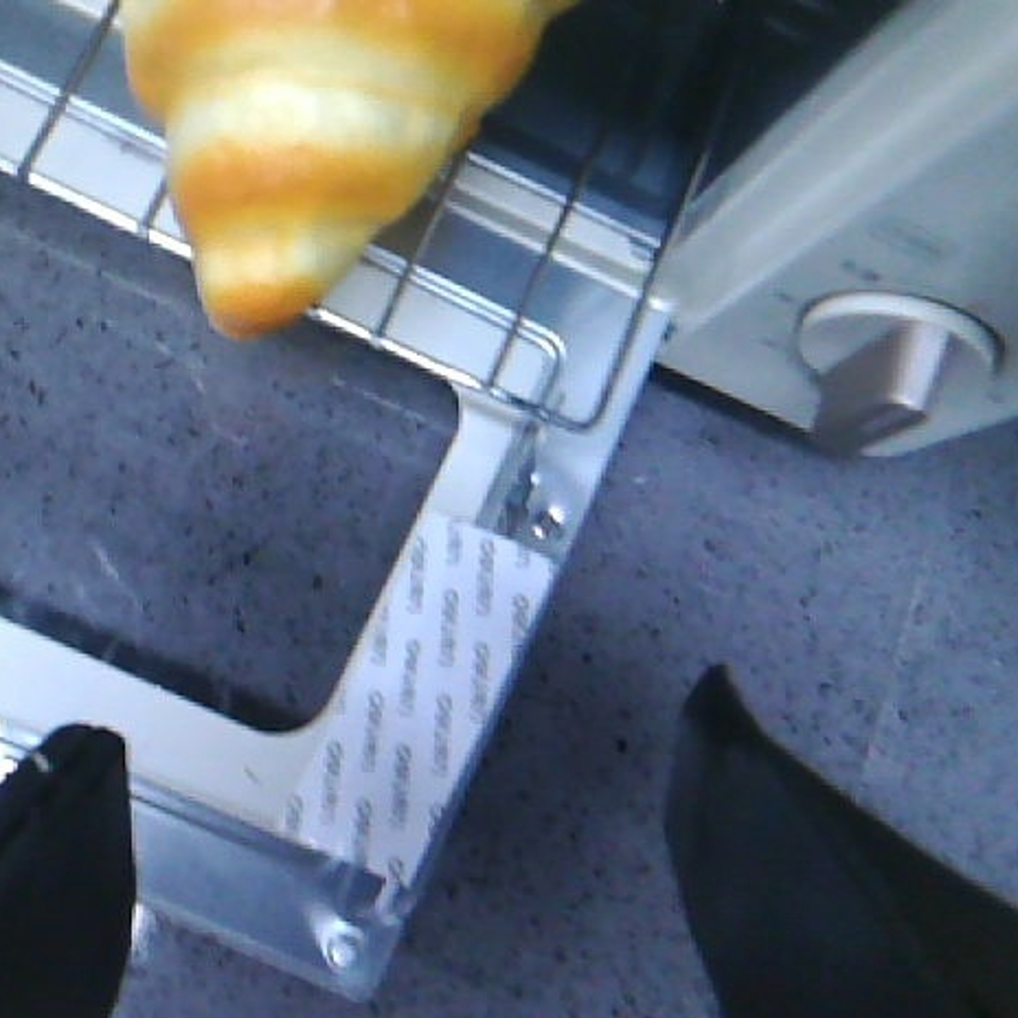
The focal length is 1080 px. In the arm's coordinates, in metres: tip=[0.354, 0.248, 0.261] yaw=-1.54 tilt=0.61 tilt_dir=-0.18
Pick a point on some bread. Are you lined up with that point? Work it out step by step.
Bread: at (310, 115)
Spot straight below the gripper: (324, 785)
Offset right in the image ≈ -0.008 m
Offset up in the image ≈ 0.099 m
Image right, in the arm's axes = (cos(yaw), sin(yaw)) = (cos(-1.54), sin(-1.54)) = (0.031, -1.000)
Image up, in the arm's axes = (-sin(yaw), cos(yaw)) = (1.000, 0.031)
Move = offset right · image right + offset up · image up = -0.008 · (0.031, -1.000) + 0.099 · (1.000, 0.031) = (0.099, 0.011) m
Target = tip + move = (0.354, 0.248) + (0.099, 0.011) = (0.453, 0.259) m
Distance to move = √(0.099² + 0.011²) = 0.100 m
Lined up (within 0.02 m)? 0.100 ≥ 0.02, so no
